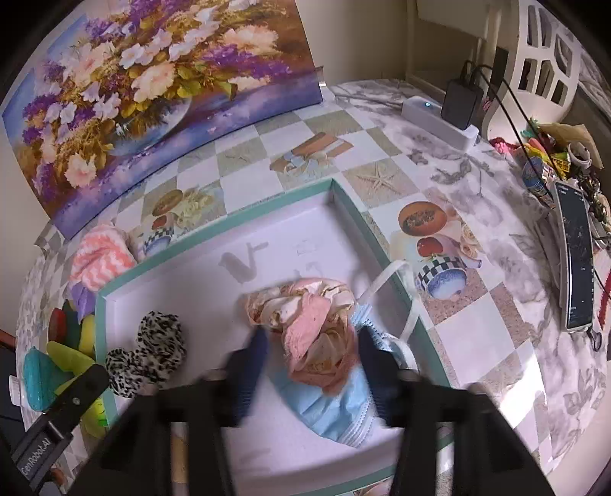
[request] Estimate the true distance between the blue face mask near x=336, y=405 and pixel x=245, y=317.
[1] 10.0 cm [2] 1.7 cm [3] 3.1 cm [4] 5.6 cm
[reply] [1] 10.0 cm
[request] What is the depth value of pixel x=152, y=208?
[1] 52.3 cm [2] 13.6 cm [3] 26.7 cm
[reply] [3] 26.7 cm
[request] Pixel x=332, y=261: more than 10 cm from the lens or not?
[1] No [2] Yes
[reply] [2] Yes
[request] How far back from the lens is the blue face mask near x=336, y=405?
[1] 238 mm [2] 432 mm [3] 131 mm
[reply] [3] 131 mm
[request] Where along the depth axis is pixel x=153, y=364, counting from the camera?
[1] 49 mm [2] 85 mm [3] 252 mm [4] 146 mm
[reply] [4] 146 mm
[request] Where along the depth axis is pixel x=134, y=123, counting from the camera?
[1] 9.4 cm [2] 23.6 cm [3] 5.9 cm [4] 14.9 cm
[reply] [2] 23.6 cm
